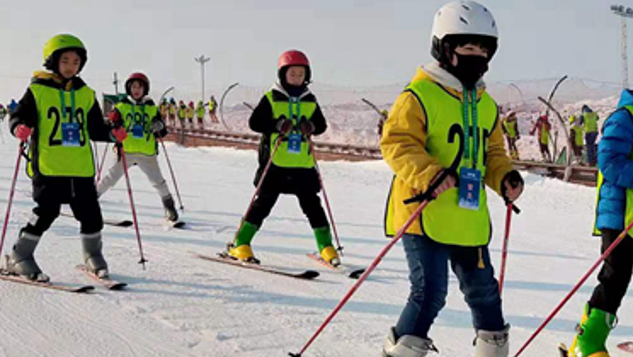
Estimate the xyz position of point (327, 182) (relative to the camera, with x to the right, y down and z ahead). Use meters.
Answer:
(0.27, 0.10, 19.27)

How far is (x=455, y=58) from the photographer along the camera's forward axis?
3.92 m

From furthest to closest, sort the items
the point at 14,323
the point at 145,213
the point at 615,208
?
1. the point at 145,213
2. the point at 14,323
3. the point at 615,208

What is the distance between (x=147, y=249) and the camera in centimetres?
898

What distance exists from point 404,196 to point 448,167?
0.26 meters

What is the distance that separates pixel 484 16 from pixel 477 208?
916 millimetres

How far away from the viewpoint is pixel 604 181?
4.69 m

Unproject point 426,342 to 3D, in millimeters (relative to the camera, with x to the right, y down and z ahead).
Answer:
(530, 790, 3992)

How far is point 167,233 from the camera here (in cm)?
1033

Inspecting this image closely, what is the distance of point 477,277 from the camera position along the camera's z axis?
397 cm

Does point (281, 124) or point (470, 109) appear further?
point (281, 124)

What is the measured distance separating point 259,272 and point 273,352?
271cm

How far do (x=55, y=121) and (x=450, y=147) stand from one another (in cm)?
407

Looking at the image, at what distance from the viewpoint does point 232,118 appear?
2075 inches

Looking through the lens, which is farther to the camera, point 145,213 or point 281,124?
point 145,213

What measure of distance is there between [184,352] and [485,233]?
6.89 ft

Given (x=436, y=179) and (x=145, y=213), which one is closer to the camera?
(x=436, y=179)

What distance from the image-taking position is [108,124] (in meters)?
7.42

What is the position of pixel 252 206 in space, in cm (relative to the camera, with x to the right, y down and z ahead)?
(-62, 27, 823)

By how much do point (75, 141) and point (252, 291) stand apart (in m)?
1.90

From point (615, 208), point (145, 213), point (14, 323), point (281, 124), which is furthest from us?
point (145, 213)

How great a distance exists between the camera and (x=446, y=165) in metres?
3.94

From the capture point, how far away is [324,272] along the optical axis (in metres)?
7.92
